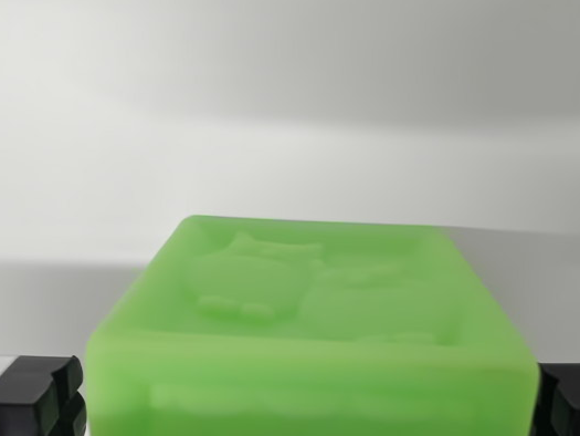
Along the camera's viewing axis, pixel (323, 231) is 10.2 cm out.
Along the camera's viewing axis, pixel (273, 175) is 10.7 cm out.
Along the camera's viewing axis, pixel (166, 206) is 11.0 cm out.
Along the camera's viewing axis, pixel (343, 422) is 7.0 cm out.
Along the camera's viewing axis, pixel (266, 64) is 10.2 cm out.
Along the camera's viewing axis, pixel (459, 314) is 7.9 cm out.
